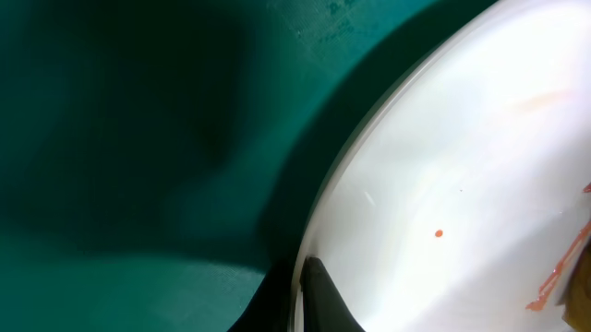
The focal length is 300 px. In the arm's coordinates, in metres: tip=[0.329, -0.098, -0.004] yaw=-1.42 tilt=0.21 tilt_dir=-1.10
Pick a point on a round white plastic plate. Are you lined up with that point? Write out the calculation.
Round white plastic plate: at (464, 166)
Going straight down, the gripper lands at: (293, 267)
Offset right in the image ≈ 0.055 m
Offset up in the image ≈ 0.032 m
Image right, in the arm's axes = (cos(yaw), sin(yaw)) = (cos(-1.42), sin(-1.42)) = (0.150, -0.989)
Image up, in the arm's axes = (-sin(yaw), cos(yaw)) = (0.989, 0.150)
Move = offset right · image right + offset up · image up = 0.055 · (0.150, -0.989) + 0.032 · (0.989, 0.150) = (0.040, -0.050) m
Target = tip + move = (0.329, -0.098) + (0.040, -0.050) = (0.369, -0.148) m
Distance to move = √(0.040² + (-0.050)²) = 0.064 m
Lined up (within 0.02 m)? 0.064 ≥ 0.02, so no
